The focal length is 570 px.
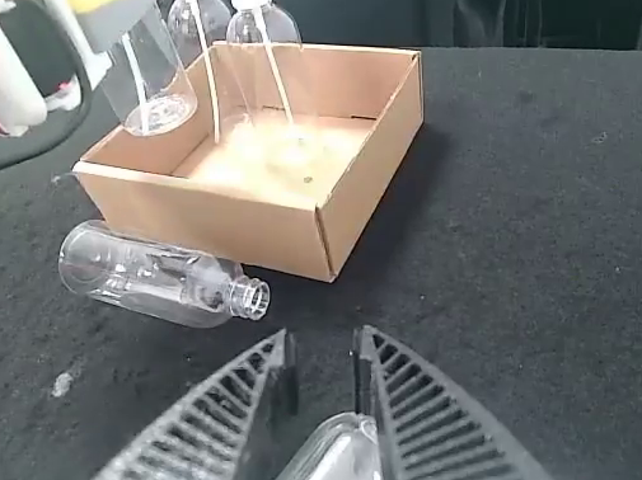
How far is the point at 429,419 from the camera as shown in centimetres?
9.9

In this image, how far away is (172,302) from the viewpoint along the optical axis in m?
0.272

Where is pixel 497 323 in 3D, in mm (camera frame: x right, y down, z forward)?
(77, 36, 244)

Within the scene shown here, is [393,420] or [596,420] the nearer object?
[393,420]

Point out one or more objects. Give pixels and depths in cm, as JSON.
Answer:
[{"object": "open bottle", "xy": [157, 274], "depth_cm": 27.3}, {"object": "cardboard box", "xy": [321, 230], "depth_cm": 25.9}]

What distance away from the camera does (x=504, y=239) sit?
0.278m

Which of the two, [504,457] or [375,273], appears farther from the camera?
[375,273]

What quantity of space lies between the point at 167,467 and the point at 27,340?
0.782 ft

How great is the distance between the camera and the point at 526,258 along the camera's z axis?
267mm

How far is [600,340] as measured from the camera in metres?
0.228

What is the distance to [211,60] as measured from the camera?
363 mm

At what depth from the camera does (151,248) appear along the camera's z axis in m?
0.280

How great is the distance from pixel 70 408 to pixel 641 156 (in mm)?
308

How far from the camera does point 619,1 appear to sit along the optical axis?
41.73 inches

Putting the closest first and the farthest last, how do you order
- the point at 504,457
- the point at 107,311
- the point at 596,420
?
the point at 504,457 → the point at 596,420 → the point at 107,311

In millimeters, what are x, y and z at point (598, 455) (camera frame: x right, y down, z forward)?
(99, 77, 197)

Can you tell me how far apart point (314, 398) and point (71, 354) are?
0.126 metres

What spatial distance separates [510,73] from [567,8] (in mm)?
843
